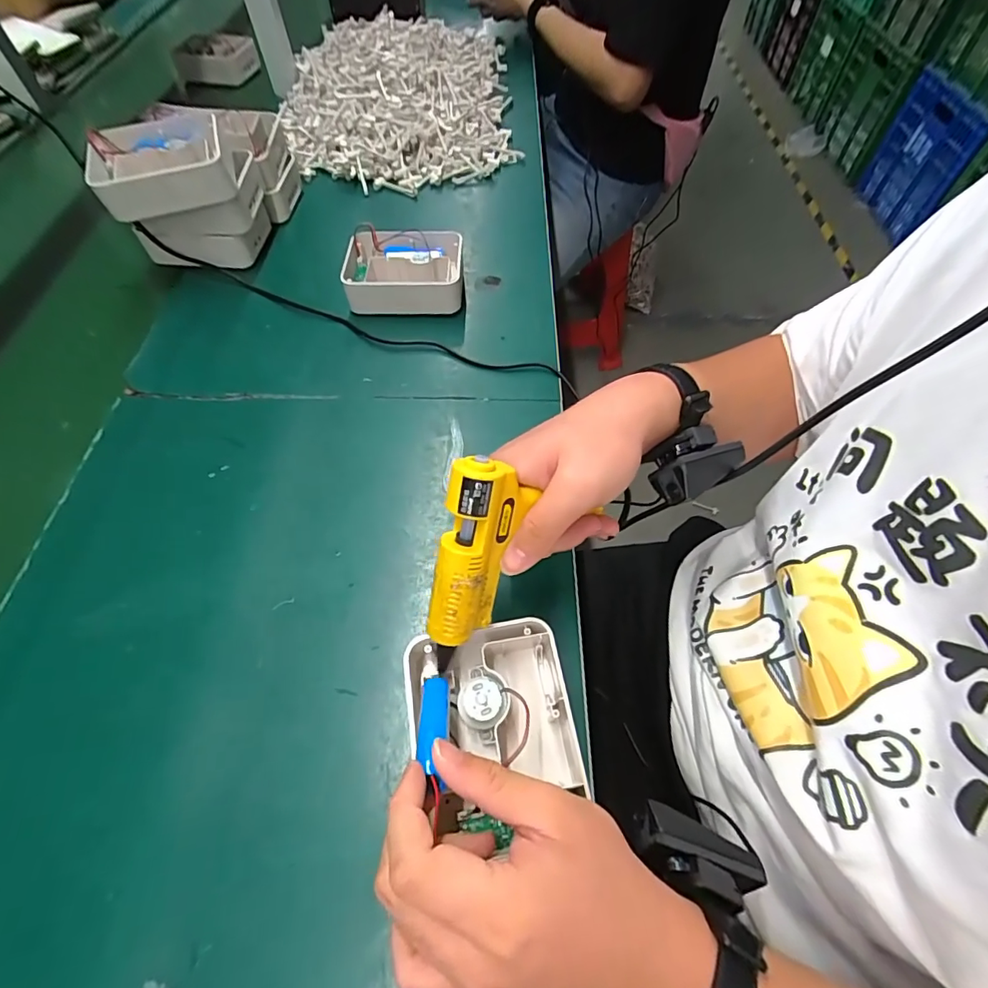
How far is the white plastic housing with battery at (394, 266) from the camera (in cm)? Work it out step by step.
Edges: (341, 271), (462, 271)
Real size ≈ 13.8 cm
Apparent size = 462 − 341 = 121 px
Focal length ≈ 490 px
Depth = focal length × real size ÷ apparent size = 490 × 13.8 ÷ 121 = 55.9 cm
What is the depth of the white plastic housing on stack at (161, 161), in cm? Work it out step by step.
Edges: (85, 183), (230, 152)
Real size ≈ 15.4 cm
Apparent size = √((230 − 85)² + (183 − 152)²) = 148 px
Depth = focal length × real size ÷ apparent size = 490 × 15.4 ÷ 148 = 51.0 cm
